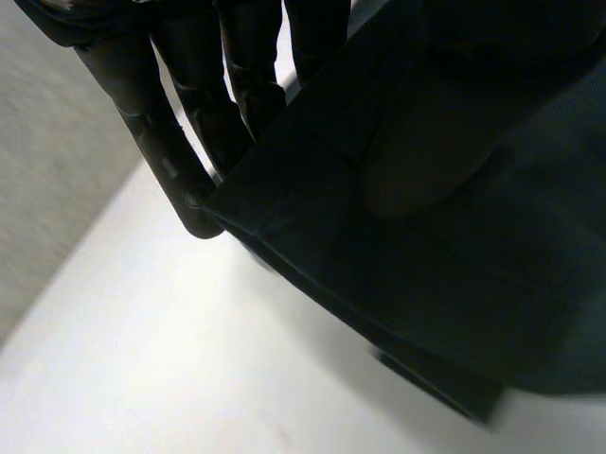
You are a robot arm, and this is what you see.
depth of pixel column 110, row 165
[centimeters] Round it. Digits only.
Answer:
66
Give the depth of pixel column 0, row 214 relative to the camera. [centimeters] Round it. Digits only.
Answer:
58
what is distance of pixel column 97, row 169 to the camera
[centimeters] Round it. Digits only.
Answer:
65
Find the distance between pixel column 70, row 126 and the camera. [centimeters] Round it. Digits only.
Answer:
61
How far is pixel column 98, row 101 from me, looking through this camera (centimeters)? Round it. Digits only.
Answer:
63
Hey, which is nearer the camera, pixel column 56, row 357 or pixel column 32, row 325?
Answer:
pixel column 56, row 357
